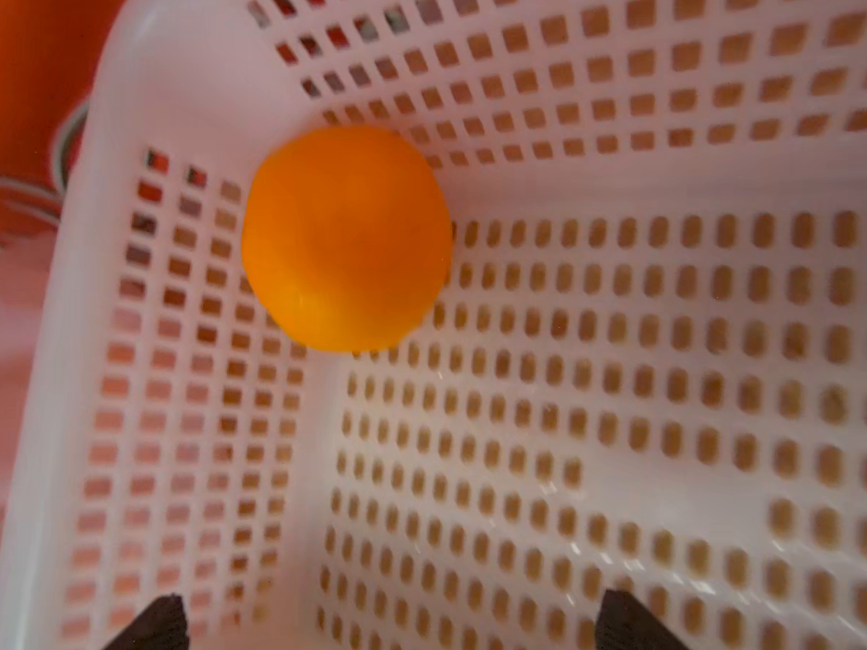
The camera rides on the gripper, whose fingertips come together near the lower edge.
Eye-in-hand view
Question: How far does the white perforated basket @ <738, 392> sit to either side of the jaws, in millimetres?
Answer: That's 102 mm to the right.

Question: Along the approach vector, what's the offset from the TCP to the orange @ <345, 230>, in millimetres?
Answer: Looks like 79 mm.

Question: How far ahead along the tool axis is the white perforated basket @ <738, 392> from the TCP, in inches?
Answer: 2.5 in.

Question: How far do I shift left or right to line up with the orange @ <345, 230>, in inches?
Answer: About 0.6 in to the left.

